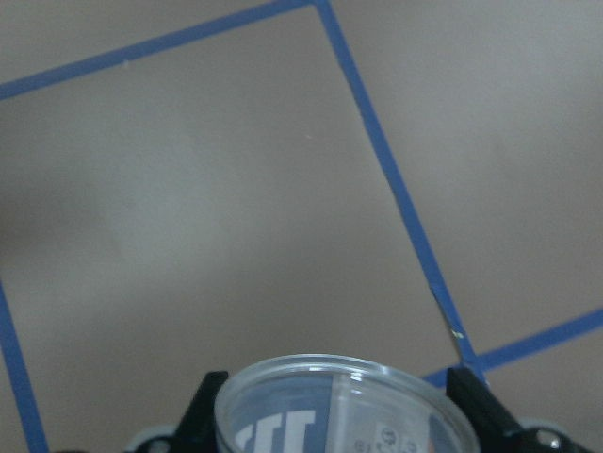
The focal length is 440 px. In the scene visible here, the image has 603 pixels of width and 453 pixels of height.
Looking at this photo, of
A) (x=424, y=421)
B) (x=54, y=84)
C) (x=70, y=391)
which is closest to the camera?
(x=424, y=421)

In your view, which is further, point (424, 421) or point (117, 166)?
point (117, 166)

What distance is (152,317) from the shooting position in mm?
246

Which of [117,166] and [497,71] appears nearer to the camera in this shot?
[117,166]

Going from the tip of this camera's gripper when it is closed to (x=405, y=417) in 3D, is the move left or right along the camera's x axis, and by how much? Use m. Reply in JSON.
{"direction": "right", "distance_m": 0.026}

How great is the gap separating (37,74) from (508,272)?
306mm

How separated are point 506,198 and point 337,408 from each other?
0.176 m

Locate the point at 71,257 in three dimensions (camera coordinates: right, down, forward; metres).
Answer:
(-0.131, 0.017, 0.248)

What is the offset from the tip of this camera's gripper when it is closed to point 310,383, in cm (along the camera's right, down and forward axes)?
(-0.9, 0.0, 0.1)

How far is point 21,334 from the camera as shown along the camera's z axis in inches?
9.46

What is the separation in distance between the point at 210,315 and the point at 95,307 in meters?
0.064

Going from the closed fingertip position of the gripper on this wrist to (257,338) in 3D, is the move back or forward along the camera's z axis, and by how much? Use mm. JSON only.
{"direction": "forward", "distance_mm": 87}

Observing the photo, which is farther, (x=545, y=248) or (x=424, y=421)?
(x=545, y=248)

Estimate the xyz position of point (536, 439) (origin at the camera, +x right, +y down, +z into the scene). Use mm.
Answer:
(56, 50, 104)

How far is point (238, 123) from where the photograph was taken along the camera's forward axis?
0.265 metres

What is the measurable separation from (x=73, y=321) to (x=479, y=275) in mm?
234

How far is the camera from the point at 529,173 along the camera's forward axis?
27.1 centimetres

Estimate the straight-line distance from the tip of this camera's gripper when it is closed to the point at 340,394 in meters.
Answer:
0.005

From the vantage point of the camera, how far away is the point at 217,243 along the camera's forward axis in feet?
0.832

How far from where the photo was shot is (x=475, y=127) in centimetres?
27.3

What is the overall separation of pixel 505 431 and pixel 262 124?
8.14 inches

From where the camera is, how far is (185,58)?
26.8 cm

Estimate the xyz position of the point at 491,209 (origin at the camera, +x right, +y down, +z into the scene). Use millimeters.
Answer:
(115, -12, 266)

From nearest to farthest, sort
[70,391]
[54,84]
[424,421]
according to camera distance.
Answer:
1. [424,421]
2. [70,391]
3. [54,84]

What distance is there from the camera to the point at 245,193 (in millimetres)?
259

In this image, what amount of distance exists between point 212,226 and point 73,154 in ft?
0.303

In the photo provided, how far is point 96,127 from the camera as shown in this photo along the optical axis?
0.259 meters
